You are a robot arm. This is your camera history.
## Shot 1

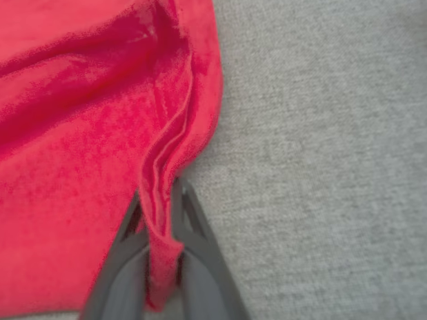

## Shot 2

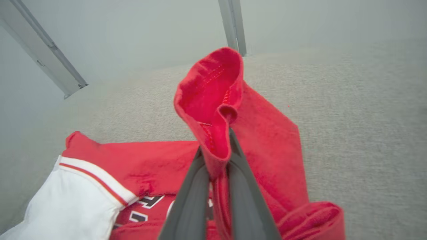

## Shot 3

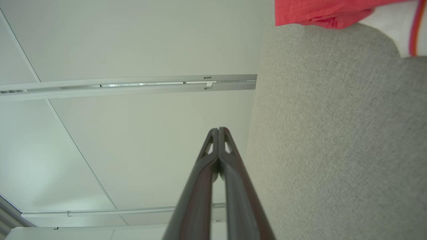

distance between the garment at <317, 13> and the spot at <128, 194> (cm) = 121.0
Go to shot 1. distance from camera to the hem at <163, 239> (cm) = 7.6
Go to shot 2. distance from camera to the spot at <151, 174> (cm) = 17.4
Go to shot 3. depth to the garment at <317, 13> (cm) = 13.0
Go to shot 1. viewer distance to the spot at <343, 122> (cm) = 11.5
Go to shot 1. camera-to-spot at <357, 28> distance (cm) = 14.0
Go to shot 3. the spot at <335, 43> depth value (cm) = 15.7
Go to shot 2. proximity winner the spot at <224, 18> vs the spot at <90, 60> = spot at <224, 18>
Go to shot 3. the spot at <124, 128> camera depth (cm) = 77.0
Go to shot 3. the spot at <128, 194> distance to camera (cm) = 101.5
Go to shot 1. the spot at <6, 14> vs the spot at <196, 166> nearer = spot at <196, 166>
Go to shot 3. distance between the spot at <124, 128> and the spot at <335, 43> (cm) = 82.3
